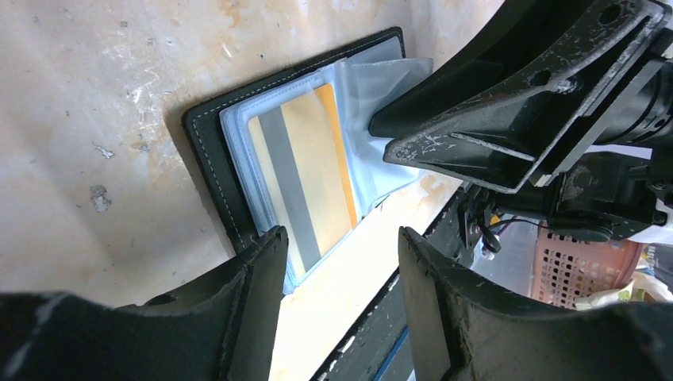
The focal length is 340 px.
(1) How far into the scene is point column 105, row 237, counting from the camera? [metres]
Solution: 0.11
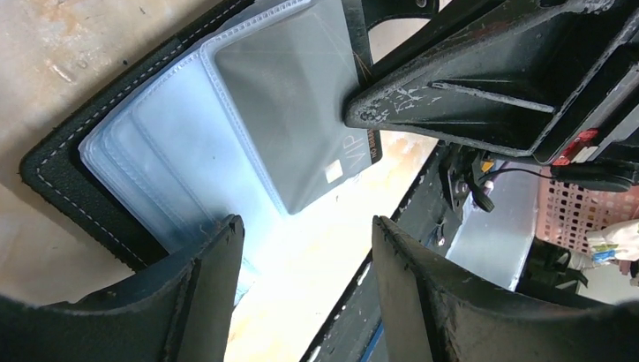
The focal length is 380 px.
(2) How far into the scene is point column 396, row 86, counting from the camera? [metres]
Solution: 0.15
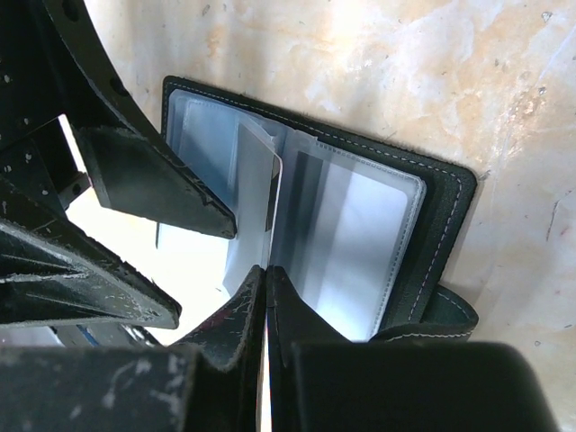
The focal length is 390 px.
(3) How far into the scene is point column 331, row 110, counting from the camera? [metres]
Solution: 0.15
